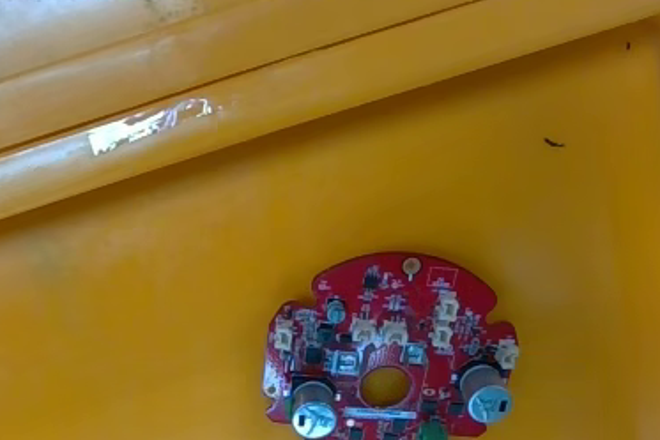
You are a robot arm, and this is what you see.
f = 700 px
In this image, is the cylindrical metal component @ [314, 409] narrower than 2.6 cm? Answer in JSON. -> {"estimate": true}
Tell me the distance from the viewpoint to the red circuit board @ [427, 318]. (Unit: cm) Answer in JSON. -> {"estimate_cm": 24.5}
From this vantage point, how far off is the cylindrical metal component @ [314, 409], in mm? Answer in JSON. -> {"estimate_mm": 245}
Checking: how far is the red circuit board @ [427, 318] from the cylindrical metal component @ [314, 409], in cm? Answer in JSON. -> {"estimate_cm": 5.1}
